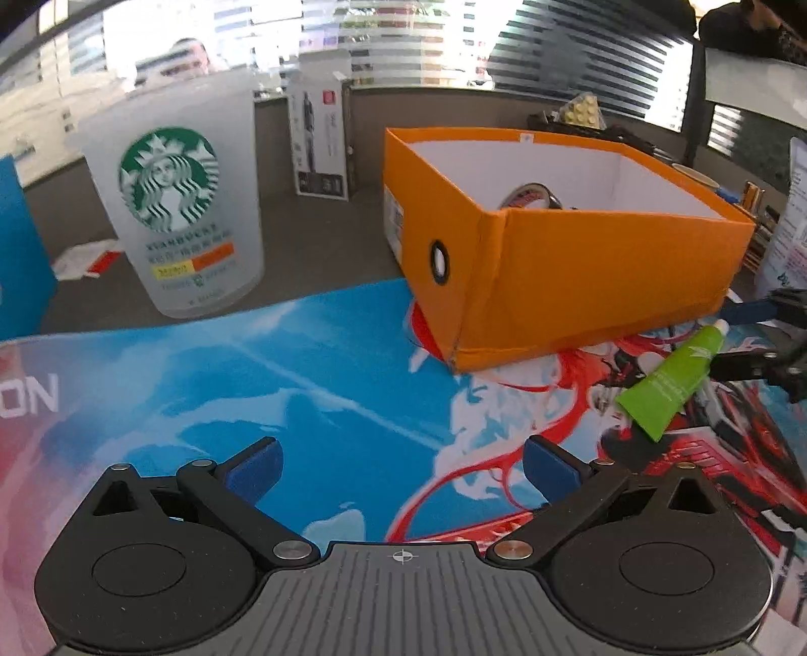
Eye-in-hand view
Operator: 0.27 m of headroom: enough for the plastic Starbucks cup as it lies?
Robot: Yes.
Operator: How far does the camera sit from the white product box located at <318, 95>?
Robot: By my estimate, the white product box located at <318, 95> is 0.335 m from the camera.
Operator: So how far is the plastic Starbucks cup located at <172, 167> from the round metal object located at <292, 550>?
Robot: In the real scene, the plastic Starbucks cup located at <172, 167> and the round metal object located at <292, 550> are separated by 0.229 m, point to point.
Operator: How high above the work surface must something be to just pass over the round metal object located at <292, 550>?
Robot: The top of the round metal object located at <292, 550> is 0.102 m above the work surface.
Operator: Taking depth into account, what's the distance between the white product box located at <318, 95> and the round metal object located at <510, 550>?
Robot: distance from the white product box located at <318, 95> to the round metal object located at <510, 550> is roughly 0.432 m
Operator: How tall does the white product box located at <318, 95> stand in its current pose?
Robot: The white product box located at <318, 95> stands 0.174 m high.
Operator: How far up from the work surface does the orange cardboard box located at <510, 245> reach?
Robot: In this pose, the height of the orange cardboard box located at <510, 245> is 0.106 m.
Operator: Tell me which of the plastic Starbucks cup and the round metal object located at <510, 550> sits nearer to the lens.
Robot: Out of the plastic Starbucks cup and the round metal object located at <510, 550>, closest to the camera is the round metal object.
